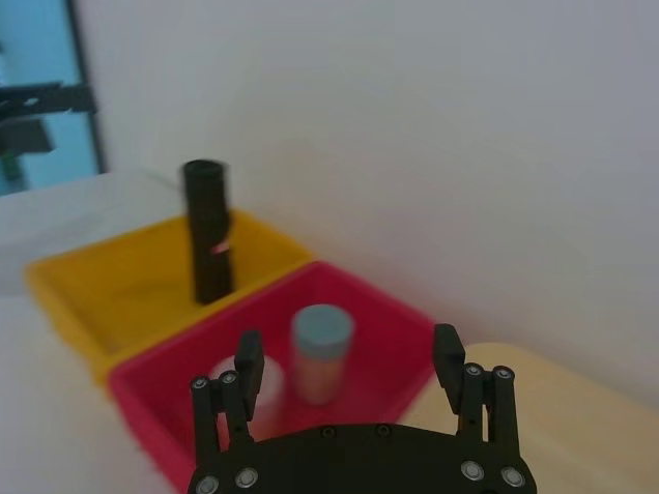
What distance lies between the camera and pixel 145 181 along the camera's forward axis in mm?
800

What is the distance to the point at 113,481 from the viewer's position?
0.36m

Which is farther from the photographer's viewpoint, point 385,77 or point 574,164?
point 385,77

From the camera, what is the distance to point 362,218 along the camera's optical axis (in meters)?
0.54

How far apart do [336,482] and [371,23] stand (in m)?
0.45

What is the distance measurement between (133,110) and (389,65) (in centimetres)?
56.5

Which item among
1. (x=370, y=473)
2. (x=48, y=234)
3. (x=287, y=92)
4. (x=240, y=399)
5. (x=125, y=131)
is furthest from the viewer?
(x=125, y=131)

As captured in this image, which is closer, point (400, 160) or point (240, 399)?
point (240, 399)

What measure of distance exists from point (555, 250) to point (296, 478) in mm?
386

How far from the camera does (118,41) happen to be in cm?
72.4

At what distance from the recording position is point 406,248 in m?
0.52

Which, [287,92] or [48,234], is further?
[48,234]

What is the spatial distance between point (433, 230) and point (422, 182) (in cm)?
5.8

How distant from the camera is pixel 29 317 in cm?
50.6

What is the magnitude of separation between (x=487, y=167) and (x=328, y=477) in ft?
1.24

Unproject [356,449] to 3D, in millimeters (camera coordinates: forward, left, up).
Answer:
(109, -7, -55)

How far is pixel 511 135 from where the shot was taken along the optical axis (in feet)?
1.28

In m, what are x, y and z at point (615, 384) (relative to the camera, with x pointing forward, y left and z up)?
(0.418, -0.294, -0.142)

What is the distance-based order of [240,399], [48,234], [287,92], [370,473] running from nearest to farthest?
[370,473], [240,399], [287,92], [48,234]

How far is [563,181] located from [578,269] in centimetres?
9.0

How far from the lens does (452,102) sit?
0.41 metres

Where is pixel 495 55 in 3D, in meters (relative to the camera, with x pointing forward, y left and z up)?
(0.375, -0.153, 0.177)

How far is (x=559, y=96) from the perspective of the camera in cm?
35.6
